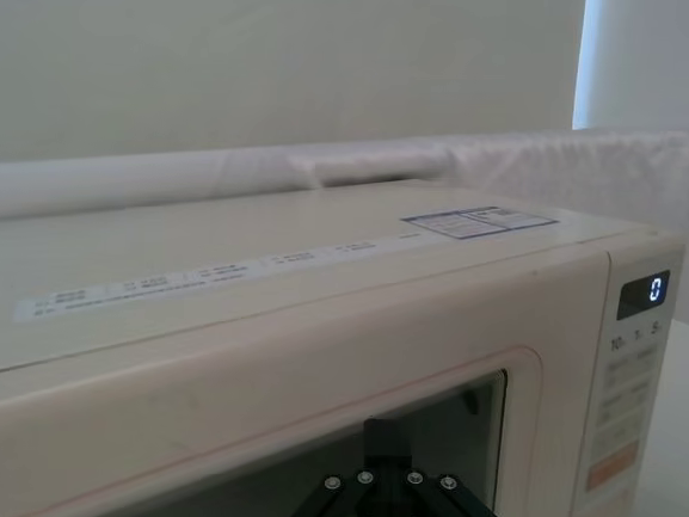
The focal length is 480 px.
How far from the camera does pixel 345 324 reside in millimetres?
185

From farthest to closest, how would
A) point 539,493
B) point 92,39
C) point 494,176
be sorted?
point 494,176 → point 92,39 → point 539,493

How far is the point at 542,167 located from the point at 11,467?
651 millimetres

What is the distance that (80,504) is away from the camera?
152 mm

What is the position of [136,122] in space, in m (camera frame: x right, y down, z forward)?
(-0.210, -0.138, 0.485)

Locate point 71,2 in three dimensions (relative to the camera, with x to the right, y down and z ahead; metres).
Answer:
(-0.245, -0.229, 0.430)

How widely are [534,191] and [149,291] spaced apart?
22.21 inches

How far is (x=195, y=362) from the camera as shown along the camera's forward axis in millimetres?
160

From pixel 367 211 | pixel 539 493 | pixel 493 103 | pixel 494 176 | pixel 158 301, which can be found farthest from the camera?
pixel 493 103

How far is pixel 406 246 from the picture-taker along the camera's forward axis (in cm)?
27.2

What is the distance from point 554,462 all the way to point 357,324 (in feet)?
0.62

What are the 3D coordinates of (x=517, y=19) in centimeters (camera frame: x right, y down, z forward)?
(25.8, -35.7, 69.8)

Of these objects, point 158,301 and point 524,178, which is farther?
point 524,178

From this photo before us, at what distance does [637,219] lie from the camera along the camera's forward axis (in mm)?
761

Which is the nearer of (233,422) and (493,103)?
(233,422)

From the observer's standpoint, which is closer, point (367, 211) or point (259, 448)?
point (259, 448)

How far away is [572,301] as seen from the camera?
0.25 m

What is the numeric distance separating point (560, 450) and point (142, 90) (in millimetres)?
482

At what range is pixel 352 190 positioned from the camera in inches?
18.66

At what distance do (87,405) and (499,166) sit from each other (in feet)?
1.84

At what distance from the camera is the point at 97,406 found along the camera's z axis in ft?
0.48

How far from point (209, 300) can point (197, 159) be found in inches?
10.78

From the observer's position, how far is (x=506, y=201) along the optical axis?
40.6 cm
